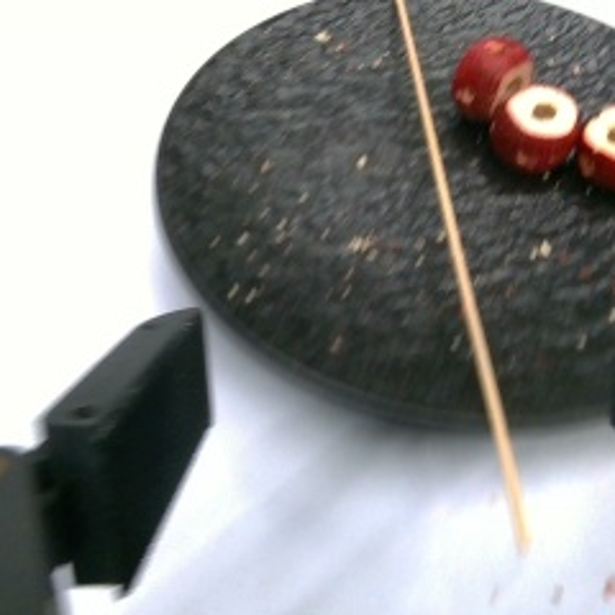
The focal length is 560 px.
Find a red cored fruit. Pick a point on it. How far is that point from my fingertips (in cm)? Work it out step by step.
Where the fingertips would meet: at (398, 344), depth: about 11.4 cm
Red cored fruit: at (495, 70), depth: about 20.0 cm
Ahead = object depth - fingertip depth = 20.0 - 11.4 = 8.6 cm
Right of the fingertips: about 4.2 cm
Down from the fingertips: about -9.3 cm
Straight-line distance = sqrt(ahead^2 + right^2 + down^2) = sqrt(8.6^2 + 4.2^2 + (-9.3)^2) = 13.3 cm
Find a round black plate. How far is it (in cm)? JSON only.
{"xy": [295, 185], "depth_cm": 19.5}
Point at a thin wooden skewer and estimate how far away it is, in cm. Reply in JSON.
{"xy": [480, 352], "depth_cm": 15.8}
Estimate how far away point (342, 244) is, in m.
0.184
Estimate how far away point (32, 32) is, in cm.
26.1
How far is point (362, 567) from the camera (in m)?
0.143
